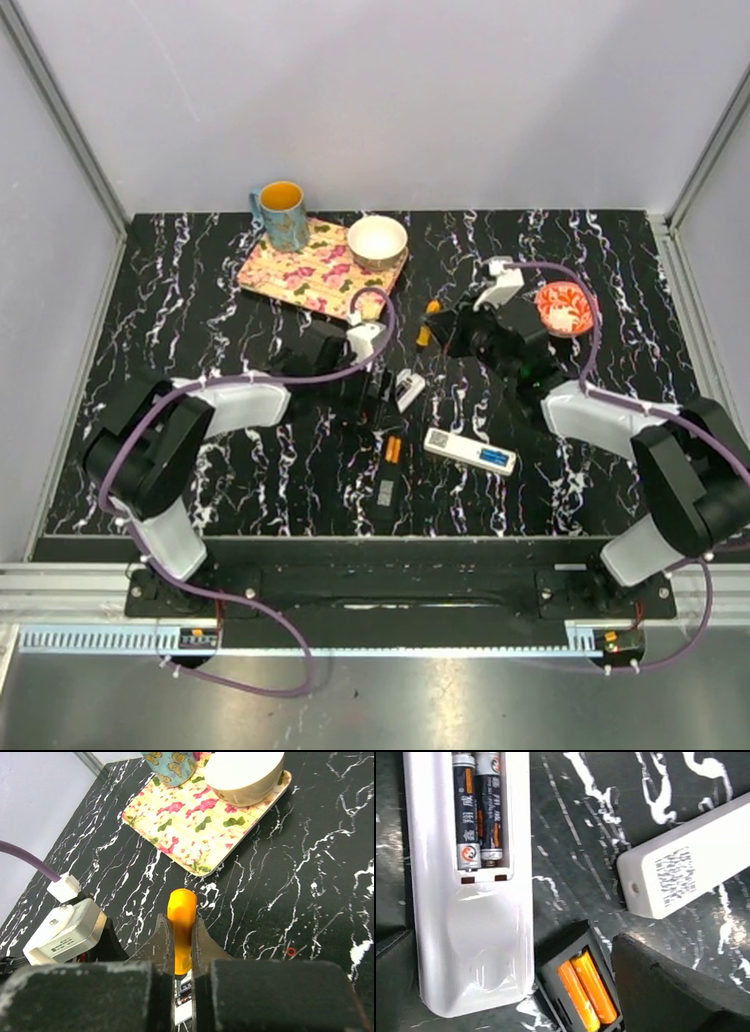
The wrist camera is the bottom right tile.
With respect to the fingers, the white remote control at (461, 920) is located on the left.
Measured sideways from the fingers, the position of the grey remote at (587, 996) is 1.5 in right.
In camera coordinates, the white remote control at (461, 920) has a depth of 5.6 in.
